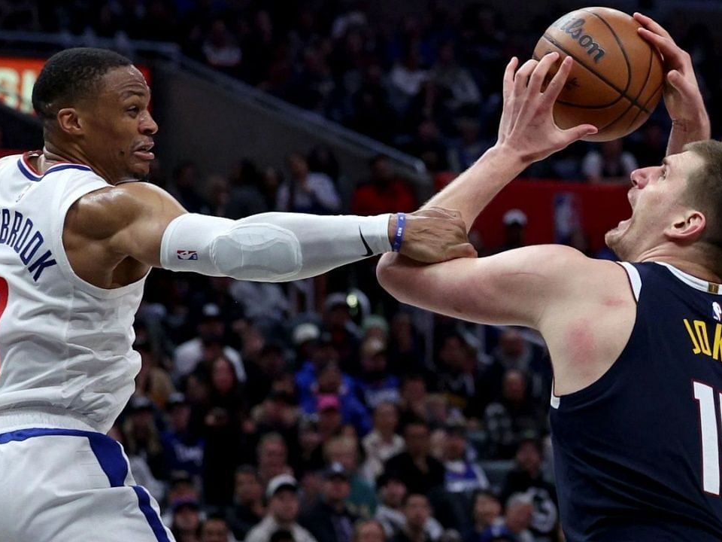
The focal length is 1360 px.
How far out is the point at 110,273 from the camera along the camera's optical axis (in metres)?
3.77

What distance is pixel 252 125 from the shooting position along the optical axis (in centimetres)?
1619

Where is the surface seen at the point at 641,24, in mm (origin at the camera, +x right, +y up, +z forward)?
(858, 754, 4166)

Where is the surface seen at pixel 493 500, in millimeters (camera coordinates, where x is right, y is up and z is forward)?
(1007, -1737, 10309)

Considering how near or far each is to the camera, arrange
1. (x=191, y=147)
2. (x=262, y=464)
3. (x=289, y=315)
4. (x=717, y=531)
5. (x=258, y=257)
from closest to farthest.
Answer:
(x=717, y=531) → (x=258, y=257) → (x=262, y=464) → (x=289, y=315) → (x=191, y=147)

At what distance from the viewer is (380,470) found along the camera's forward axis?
10690mm

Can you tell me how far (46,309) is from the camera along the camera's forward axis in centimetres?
376

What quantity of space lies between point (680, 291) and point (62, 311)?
5.50ft

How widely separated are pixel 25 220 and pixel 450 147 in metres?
13.3

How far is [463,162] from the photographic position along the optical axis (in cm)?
1662

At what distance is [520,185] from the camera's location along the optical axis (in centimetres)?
1493

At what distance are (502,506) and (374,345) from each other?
81.5 inches

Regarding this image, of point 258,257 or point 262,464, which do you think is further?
point 262,464

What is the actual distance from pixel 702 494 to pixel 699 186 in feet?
2.54

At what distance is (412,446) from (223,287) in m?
2.80

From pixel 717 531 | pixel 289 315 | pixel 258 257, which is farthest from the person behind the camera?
pixel 289 315

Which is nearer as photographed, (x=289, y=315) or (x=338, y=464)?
(x=338, y=464)

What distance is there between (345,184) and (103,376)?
37.6 ft

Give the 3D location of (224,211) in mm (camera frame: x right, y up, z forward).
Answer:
(-1354, 593, 13447)

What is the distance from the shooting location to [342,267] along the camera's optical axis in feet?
44.9

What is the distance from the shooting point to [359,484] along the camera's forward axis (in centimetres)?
1031

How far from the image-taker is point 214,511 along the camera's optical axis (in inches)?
371

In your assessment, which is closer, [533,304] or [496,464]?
[533,304]
